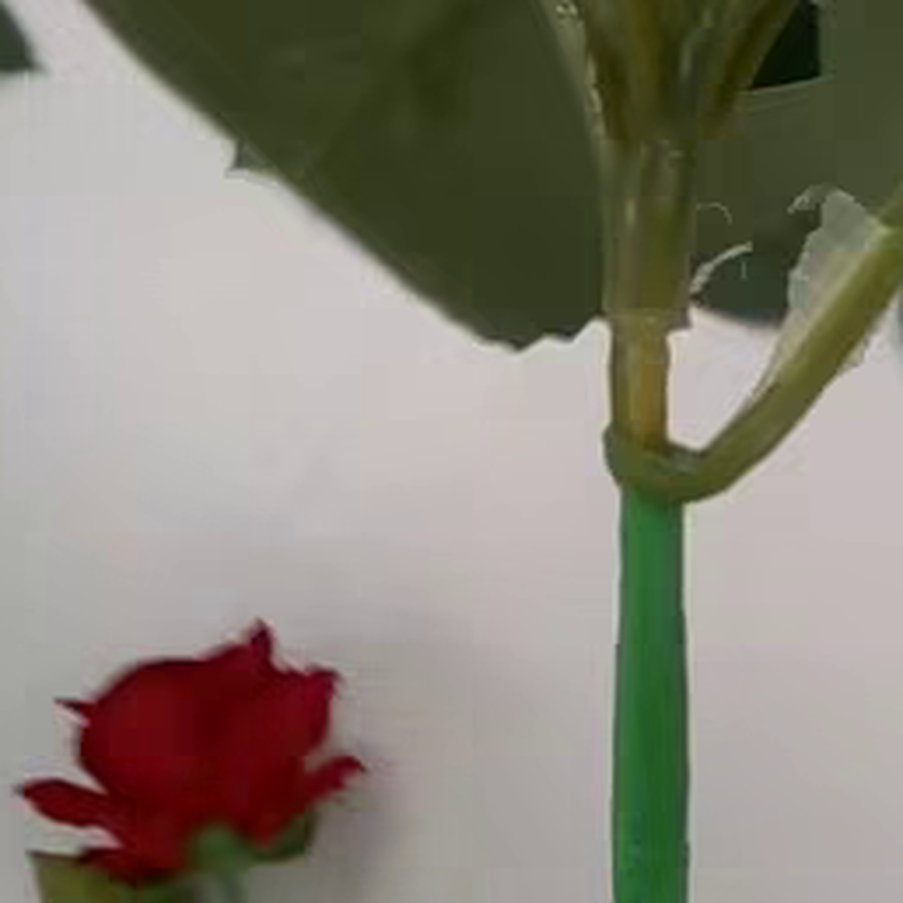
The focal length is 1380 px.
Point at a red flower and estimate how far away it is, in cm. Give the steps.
Position in the image: (159, 757)
Endpoints: (37, 808), (328, 717)
Apparent size = √((328 − 37)² + (808 − 717)²) = 305 px
Actual size ≈ 8.4 cm
Depth = focal length × actual size ÷ apparent size = 1380 × 8.4 ÷ 305 = 38.0 cm
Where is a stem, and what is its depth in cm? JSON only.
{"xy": [229, 883], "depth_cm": 41.8}
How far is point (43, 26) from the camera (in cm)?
56.4
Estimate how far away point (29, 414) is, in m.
0.501
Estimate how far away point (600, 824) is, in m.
0.417
